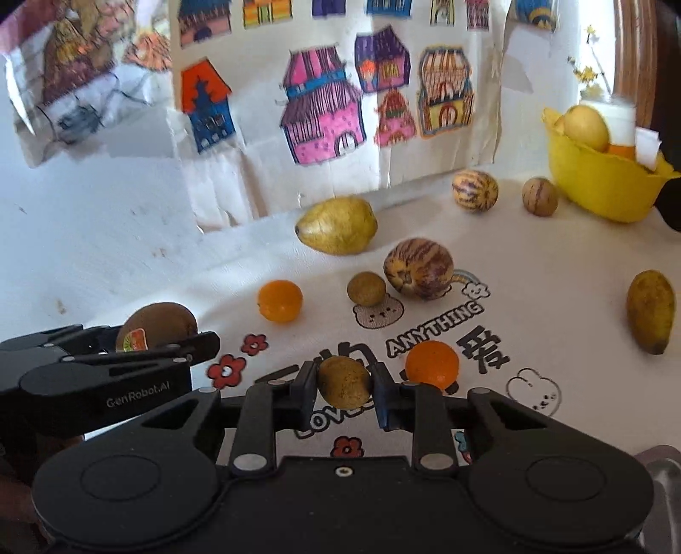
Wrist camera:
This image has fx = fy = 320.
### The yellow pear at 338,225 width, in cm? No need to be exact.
5 cm

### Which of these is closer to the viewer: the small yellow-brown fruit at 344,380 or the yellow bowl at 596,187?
The small yellow-brown fruit

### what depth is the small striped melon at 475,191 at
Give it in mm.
304 mm

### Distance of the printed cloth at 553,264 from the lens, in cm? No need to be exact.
26 cm

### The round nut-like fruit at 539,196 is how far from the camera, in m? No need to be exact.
0.30 m

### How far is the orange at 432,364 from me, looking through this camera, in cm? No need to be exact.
18 cm

